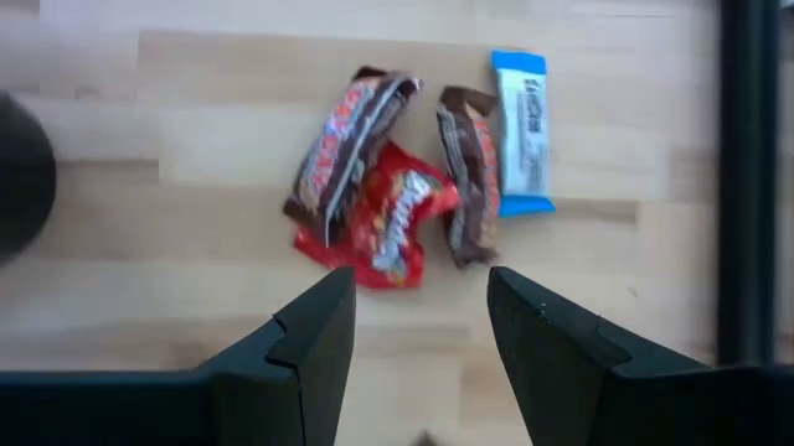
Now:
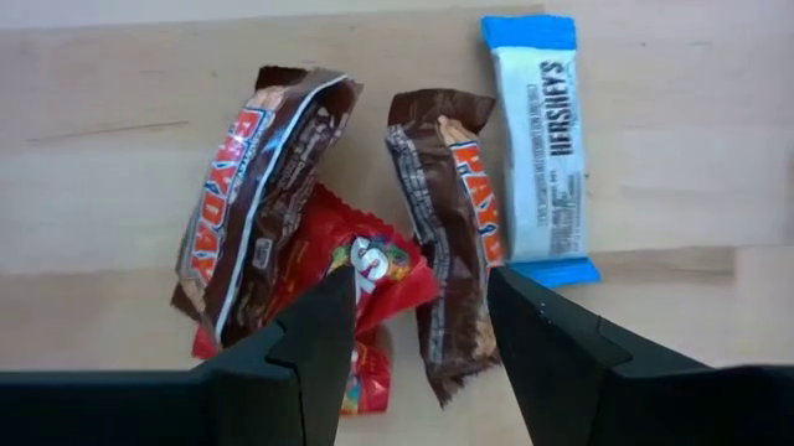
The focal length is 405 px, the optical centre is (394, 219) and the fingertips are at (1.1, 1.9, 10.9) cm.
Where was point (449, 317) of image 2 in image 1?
[466, 221]
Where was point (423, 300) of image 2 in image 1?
[450, 209]
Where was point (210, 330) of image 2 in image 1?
[320, 217]
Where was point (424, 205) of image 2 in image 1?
[455, 151]
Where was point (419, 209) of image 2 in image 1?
[452, 154]
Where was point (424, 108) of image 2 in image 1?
[458, 96]
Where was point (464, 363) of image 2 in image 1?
[474, 252]
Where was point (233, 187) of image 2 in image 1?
[345, 132]
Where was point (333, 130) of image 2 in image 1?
[404, 104]
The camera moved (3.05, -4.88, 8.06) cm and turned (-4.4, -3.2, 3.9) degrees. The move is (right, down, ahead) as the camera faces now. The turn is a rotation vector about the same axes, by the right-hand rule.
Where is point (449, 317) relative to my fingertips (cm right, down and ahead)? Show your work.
Match in image 1: (466, 221)
Lens distortion: small
With the camera's turn undone = (466, 221) rotated by (4.4, 3.2, -3.9) degrees = (489, 184)
Disparity in y = 184 - 317 = -133 px
Pixels from centre = 184 - 219 = -35 px
Depth = (focal length * move down - pixels from centre * move ahead) / disparity = (405 * (-4.88) - (-35) * 8.06) / (-133) = (-1976.4 - (-282.1)) / (-133) = -1694.3 / (-133) = 12.7 cm
Right of the camera = (x - centre x) * depth / focal length = (449 - 394) * 12.7 / 405 = 1.7 cm
Down from the camera = (y - centre y) * depth / focal length = (317 - 219) * 12.7 / 405 = 3.1 cm
From the fingertips = (right, down, depth) - fingertips = (1.7, 3.1, 12.7) - (1.1, 1.9, 10.9) = (0.6, 1.2, 1.8) cm
Would closing now pinch that exact spot? no
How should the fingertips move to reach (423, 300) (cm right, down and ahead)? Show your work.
Match in image 1: (450, 209)
Lens distortion: small
With the camera's turn undone = (450, 209) rotated by (4.4, 3.2, -3.9) degrees = (472, 173)
Disparity in y = 173 - 300 = -127 px
Pixels from centre = 173 - 219 = -46 px
Depth = (focal length * move down - pixels from centre * move ahead) / disparity = (405 * (-4.88) - (-46) * 8.06) / (-127) = (-1976.4 - (-370.76)) / (-127) = -1605.64 / (-127) = 12.6 cm
Right of the camera = (x - centre x) * depth / focal length = (423 - 394) * 12.6 / 405 = 0.9 cm
Down from the camera = (y - centre y) * depth / focal length = (300 - 219) * 12.6 / 405 = 2.5 cm
From the fingertips = (right, down, depth) - fingertips = (0.9, 2.5, 12.6) - (1.1, 1.9, 10.9) = (-0.2, 0.6, 1.7) cm
Would closing now pinch that exact spot? maybe
